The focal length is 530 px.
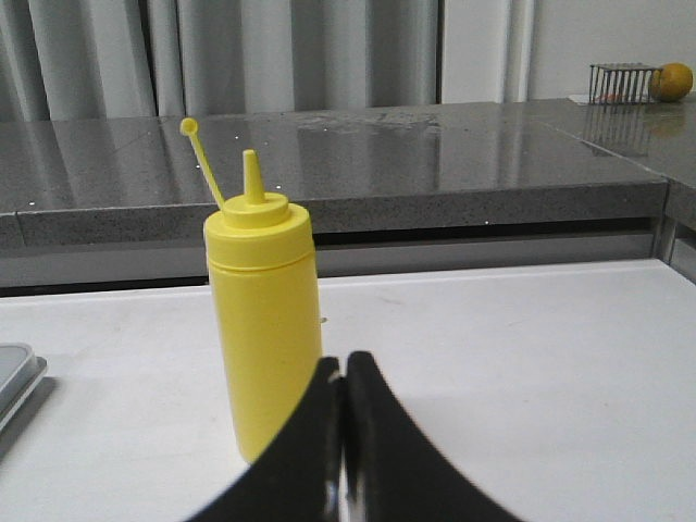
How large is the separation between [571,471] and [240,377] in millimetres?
214

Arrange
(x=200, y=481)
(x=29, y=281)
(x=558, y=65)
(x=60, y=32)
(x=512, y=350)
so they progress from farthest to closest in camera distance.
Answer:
(x=558, y=65), (x=60, y=32), (x=29, y=281), (x=512, y=350), (x=200, y=481)

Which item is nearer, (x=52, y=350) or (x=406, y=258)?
(x=52, y=350)

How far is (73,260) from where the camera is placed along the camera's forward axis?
59.4cm

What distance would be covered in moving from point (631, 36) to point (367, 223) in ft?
3.05

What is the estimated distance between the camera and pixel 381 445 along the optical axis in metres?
0.08

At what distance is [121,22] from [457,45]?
2.238 feet

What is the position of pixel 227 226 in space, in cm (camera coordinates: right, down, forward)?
(-6.4, -1.2, 29.5)

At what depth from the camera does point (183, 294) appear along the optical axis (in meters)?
0.59

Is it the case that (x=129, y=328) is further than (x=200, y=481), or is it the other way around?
(x=129, y=328)

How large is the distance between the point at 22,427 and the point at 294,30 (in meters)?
0.93

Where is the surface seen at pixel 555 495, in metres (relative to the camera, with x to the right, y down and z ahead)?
(0.125, 0.147, 0.322)

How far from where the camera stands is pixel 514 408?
15.49 inches

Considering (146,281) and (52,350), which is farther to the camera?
(146,281)

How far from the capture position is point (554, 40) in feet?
3.77

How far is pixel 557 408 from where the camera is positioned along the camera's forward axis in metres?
0.39

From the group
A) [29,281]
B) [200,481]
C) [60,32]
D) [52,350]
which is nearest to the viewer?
[200,481]

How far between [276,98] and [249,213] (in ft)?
3.10

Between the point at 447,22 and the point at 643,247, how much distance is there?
0.70m

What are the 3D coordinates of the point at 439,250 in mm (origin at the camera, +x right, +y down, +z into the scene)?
(108, 3, 606)

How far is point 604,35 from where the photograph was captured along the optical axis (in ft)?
3.77

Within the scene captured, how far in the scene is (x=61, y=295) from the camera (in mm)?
597

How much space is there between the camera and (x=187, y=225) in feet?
1.86
